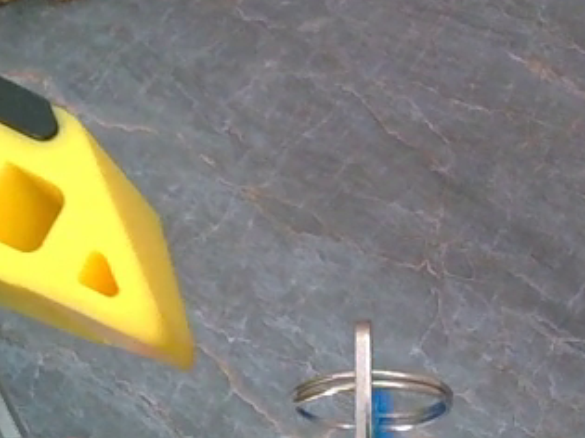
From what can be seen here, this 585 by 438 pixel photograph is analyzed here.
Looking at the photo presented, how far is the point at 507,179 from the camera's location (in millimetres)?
443

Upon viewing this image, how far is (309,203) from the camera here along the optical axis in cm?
46.4

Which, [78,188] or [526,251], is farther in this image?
[526,251]

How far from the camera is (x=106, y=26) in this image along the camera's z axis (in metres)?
0.575

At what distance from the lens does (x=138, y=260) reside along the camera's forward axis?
4.15 inches

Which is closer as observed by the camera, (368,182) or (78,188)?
(78,188)

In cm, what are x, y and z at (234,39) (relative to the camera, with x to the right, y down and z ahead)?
(-4.1, -13.1, 54.3)

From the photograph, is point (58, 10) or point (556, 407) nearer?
point (556, 407)

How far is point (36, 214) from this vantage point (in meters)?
0.113

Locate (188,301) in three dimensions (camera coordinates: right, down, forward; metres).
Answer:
(-0.062, 0.050, 0.449)

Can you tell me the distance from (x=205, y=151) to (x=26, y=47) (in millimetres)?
187

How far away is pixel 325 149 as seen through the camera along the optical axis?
1.577 feet

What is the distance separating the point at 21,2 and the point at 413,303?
408mm

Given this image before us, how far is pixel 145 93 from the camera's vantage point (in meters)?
0.535

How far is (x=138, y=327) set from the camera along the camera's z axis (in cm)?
10.2

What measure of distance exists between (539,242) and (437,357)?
0.093 metres

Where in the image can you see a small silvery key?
(364,375)

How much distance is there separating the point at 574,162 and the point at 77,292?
15.60 inches
